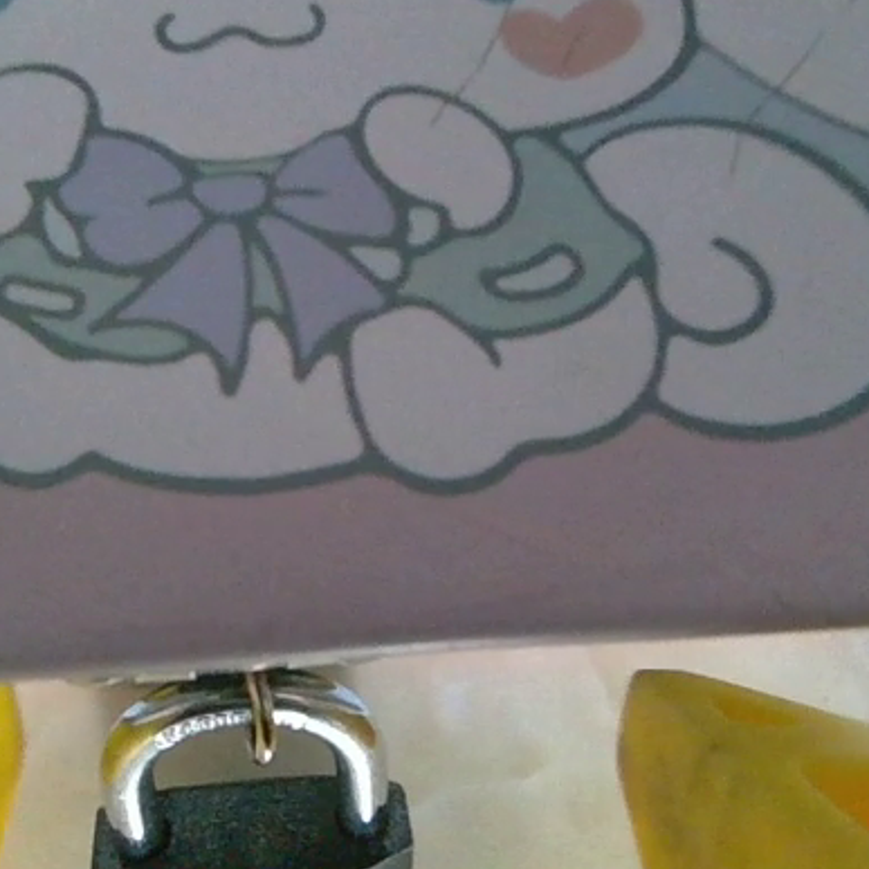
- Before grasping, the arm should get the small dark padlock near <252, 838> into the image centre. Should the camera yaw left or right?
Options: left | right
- left
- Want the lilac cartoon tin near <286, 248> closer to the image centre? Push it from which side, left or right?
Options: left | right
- left
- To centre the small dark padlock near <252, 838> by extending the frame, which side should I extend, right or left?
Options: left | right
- left
